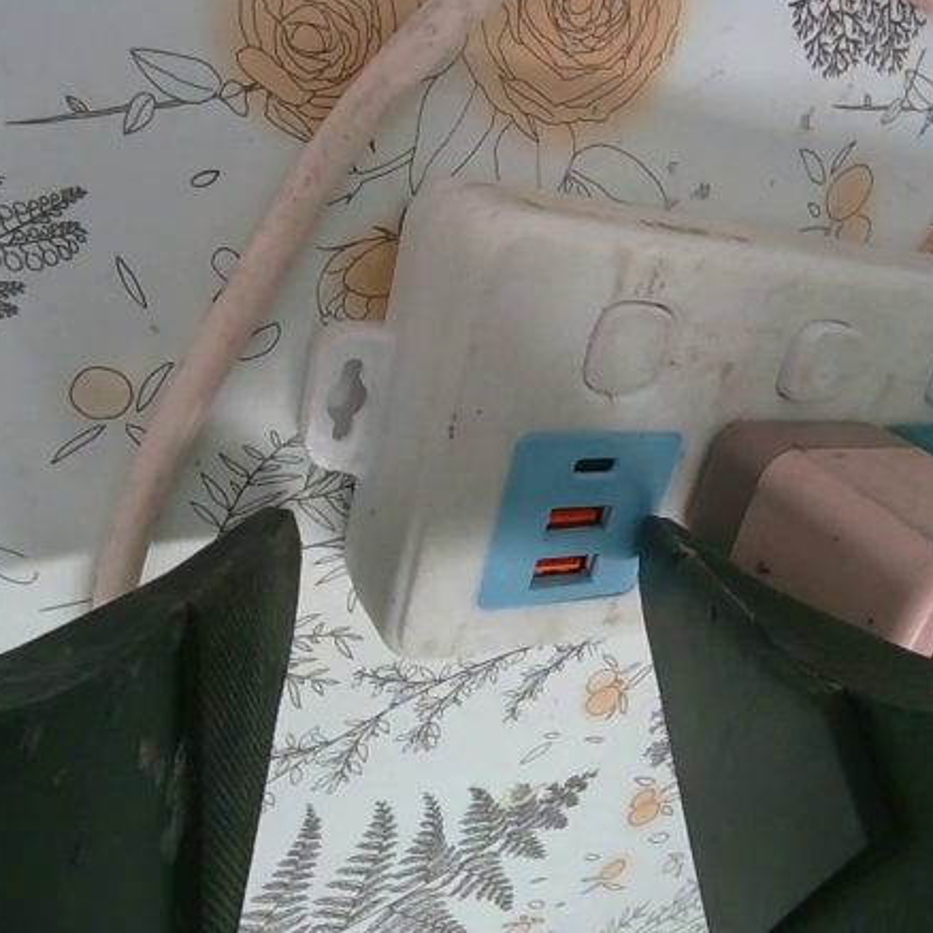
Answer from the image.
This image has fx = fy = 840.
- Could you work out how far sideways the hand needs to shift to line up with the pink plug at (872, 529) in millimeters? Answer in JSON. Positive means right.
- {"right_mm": 59}
